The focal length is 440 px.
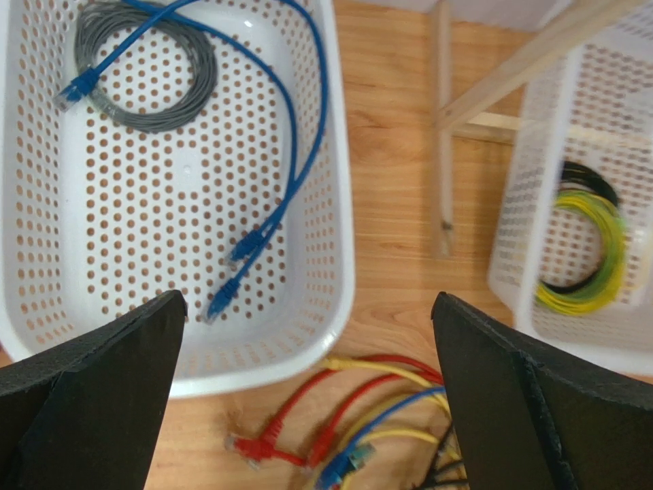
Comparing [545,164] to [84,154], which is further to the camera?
[84,154]

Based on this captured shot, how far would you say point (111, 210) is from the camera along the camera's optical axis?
0.366 m

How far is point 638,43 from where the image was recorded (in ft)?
1.503

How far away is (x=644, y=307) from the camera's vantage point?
48.4 cm

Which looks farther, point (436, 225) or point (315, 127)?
point (436, 225)

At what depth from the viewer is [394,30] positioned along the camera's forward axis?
472mm

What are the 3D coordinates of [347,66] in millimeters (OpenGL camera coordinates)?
(21, 182, -451)

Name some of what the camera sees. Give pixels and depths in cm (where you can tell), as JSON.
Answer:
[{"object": "loose blue cable", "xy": [294, 132]}, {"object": "grey coil", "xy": [141, 62], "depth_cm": 38.9}]

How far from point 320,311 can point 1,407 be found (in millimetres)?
284

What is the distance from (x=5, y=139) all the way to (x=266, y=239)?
19.6 cm

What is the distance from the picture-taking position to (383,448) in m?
0.402

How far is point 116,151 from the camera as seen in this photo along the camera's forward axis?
37.4 cm

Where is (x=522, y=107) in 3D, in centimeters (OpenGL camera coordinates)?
(17.9, 12.5, -41.0)

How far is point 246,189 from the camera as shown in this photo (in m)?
0.399

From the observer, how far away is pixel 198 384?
28.8cm

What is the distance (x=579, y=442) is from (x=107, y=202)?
378mm

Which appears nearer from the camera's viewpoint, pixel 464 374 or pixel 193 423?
pixel 464 374

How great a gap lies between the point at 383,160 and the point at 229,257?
182mm
